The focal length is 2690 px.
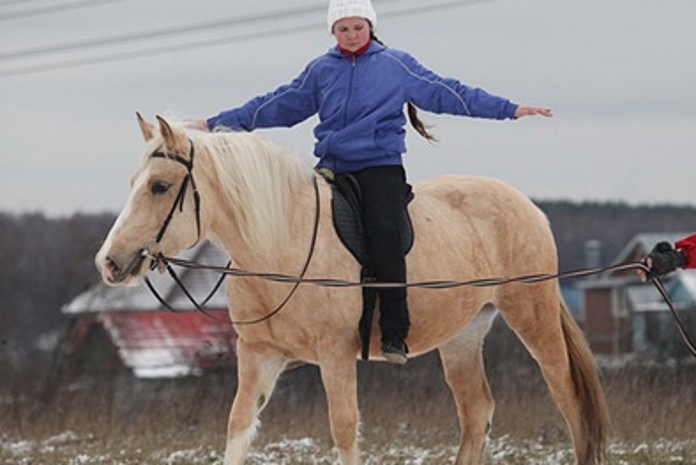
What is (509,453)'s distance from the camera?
26.3 meters

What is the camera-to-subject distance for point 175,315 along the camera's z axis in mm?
69439

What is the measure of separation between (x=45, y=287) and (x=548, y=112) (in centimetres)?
6320

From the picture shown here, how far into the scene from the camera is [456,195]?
17863 millimetres

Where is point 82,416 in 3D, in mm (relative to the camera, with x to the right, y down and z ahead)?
(-3260, 2254, 33054)

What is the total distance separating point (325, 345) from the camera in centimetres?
1546

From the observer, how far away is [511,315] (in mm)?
17774

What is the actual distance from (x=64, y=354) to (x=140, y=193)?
3877 cm

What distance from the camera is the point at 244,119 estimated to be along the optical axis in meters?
16.9

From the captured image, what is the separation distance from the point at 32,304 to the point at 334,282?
63.0 meters

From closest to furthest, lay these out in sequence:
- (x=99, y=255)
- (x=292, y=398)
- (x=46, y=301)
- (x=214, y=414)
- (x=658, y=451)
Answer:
1. (x=99, y=255)
2. (x=658, y=451)
3. (x=214, y=414)
4. (x=292, y=398)
5. (x=46, y=301)

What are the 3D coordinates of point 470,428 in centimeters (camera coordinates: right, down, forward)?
(81, 129, 1773)

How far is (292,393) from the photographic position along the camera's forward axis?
144 ft

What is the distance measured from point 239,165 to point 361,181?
884mm

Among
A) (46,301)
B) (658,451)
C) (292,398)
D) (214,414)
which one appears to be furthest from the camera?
(46,301)

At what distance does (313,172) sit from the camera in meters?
16.2

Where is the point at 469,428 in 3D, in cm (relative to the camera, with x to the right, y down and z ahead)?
(80, 130, 1775)

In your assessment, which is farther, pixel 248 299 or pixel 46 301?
pixel 46 301

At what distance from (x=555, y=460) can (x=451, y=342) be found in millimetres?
7321

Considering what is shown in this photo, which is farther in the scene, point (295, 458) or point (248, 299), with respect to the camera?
point (295, 458)

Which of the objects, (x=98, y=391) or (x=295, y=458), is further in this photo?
(x=98, y=391)

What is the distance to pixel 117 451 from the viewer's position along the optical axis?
2682 cm

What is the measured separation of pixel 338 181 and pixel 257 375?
1303 millimetres
